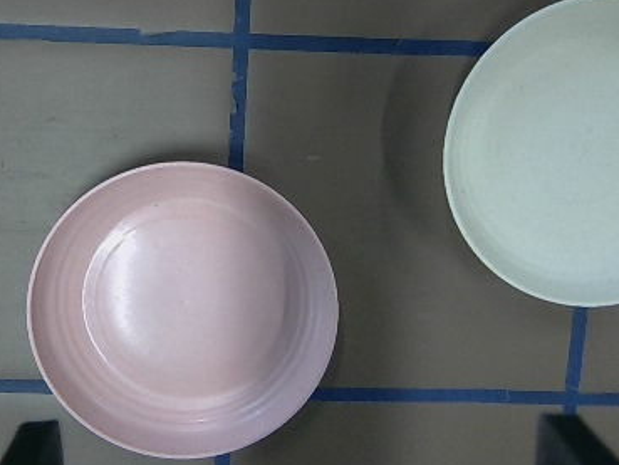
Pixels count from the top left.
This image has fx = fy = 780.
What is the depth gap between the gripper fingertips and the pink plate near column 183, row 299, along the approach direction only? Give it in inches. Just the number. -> 14.1
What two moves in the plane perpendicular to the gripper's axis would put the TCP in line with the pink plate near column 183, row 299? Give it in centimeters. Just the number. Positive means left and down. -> [4.9, 8.0]
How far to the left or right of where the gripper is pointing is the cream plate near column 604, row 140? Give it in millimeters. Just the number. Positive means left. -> -229
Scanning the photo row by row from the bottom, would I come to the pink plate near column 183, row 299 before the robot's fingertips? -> no
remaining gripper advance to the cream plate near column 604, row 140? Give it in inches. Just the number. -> 14.1
